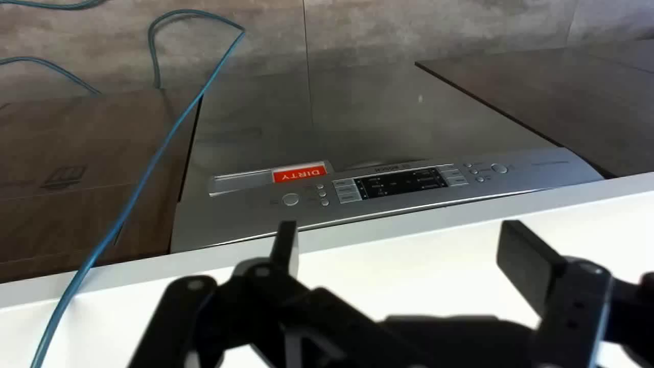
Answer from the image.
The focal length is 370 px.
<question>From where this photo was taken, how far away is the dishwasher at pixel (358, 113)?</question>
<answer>30.1 inches</answer>
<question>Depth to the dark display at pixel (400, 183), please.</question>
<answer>19.9 inches</answer>
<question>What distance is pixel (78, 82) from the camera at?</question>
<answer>41.2 inches</answer>
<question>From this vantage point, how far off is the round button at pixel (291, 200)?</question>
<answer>18.9 inches</answer>
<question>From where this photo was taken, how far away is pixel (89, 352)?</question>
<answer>15.5 inches</answer>
